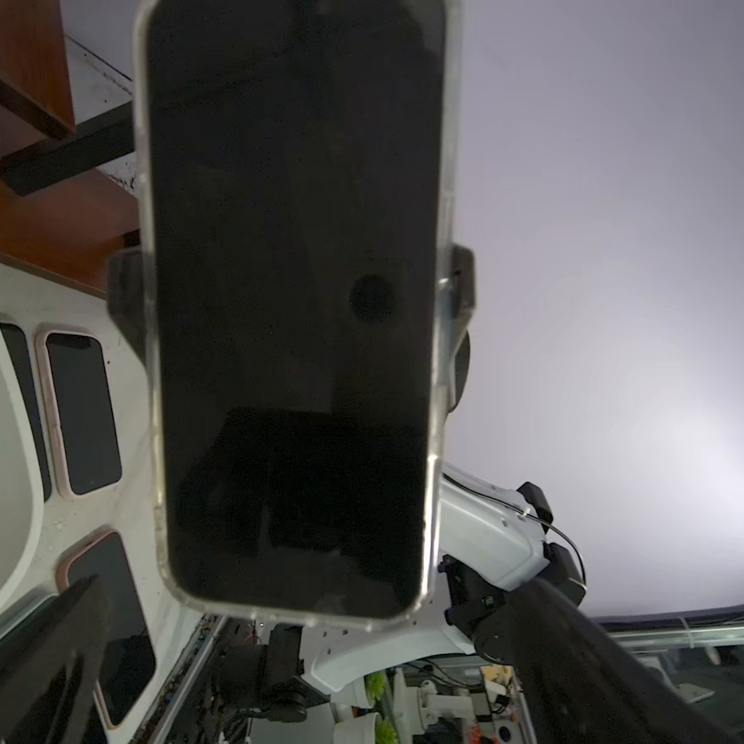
Q: Using the camera on my hand, how far up or down is the phone at <293, 112> from where I point? Reply in plain English.
A: Around 93 millimeters up, I think.
Q: Along the direction of approach, how far does the phone at <293, 112> lie ahead of the tips? Reply in plain English.
A: I'd say 44 millimeters.
Q: Need the left-right offset of the phone at <293, 112> wrt the fingertips. Reply in plain English.
A: Best guess: 5 millimeters to the left.
